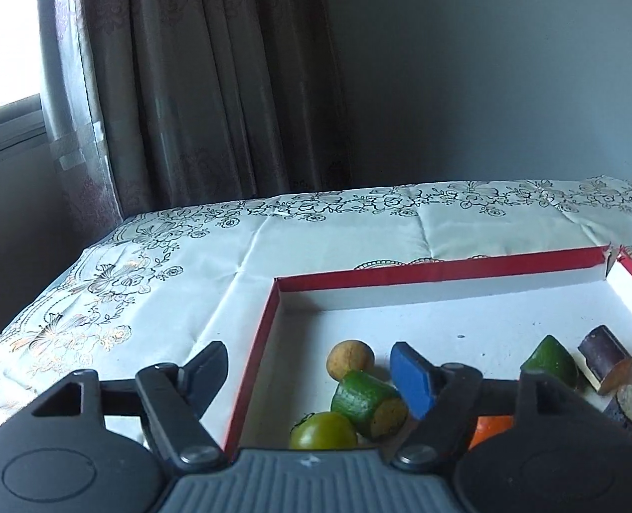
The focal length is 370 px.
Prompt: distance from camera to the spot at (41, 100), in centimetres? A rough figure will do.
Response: I'd estimate 55 centimetres.

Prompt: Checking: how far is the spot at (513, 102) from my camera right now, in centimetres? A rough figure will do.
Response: 90 centimetres or so.

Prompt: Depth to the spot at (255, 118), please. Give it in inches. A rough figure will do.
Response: 34 inches or so.

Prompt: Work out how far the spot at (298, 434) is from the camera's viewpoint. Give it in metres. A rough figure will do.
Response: Somewhere near 0.17 metres.

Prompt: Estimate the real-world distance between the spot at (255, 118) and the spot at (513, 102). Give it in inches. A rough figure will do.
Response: Close to 29 inches.

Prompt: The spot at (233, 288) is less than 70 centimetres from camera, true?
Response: yes

